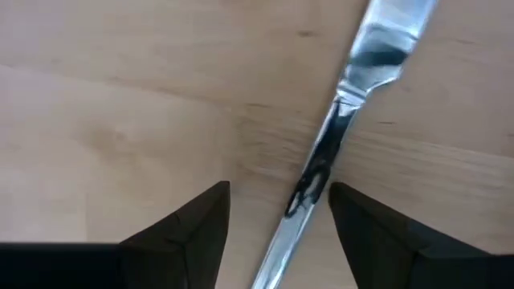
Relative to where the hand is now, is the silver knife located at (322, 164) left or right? right
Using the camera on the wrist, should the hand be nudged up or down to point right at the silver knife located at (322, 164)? up
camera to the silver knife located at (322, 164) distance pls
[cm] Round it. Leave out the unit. 10
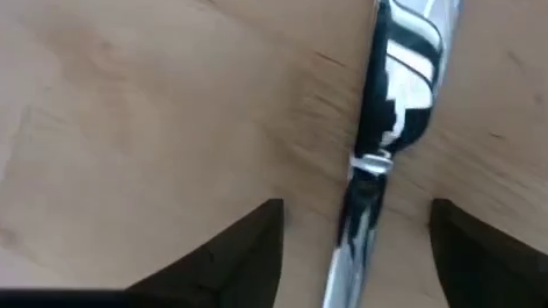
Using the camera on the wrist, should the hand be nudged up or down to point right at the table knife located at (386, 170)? up
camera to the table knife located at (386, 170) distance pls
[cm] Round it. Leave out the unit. 9
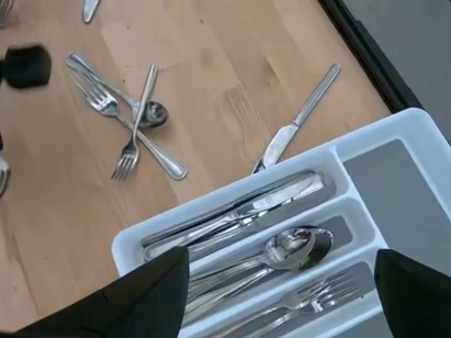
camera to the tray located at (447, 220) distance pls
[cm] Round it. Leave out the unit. 42
